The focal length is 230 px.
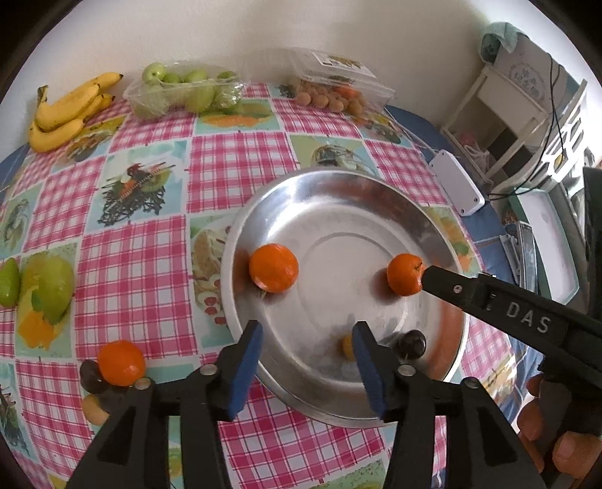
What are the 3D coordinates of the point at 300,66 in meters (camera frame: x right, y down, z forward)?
(-0.007, -0.307, 0.260)

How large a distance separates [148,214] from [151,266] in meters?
0.057

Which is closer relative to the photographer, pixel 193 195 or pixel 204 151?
pixel 193 195

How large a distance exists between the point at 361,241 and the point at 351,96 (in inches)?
10.93

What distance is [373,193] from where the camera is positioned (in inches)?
9.41

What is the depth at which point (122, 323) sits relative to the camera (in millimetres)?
140

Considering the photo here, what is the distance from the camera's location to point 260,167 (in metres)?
0.240

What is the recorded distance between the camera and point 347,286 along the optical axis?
20.7cm

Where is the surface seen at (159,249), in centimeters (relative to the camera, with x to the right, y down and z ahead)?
(-12.8, -1.4, 17.4)

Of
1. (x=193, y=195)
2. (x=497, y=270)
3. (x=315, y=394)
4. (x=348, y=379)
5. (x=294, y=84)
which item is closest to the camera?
(x=315, y=394)

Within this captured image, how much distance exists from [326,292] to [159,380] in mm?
158

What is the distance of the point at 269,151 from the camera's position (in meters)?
0.255

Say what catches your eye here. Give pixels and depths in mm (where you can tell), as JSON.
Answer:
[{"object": "steel plate", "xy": [338, 195], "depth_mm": 235}, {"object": "small yellow fruit", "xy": [347, 345]}, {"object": "white box", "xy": [455, 180], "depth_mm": 311}, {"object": "dark fruit", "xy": [91, 376]}, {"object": "dark cherry", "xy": [411, 344], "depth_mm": 180}]

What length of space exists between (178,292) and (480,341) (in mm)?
338

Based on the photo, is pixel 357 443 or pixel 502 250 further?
pixel 502 250

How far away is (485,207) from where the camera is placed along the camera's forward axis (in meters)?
0.372

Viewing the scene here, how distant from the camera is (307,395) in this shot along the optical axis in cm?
13.8

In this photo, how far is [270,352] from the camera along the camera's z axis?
6.04 inches
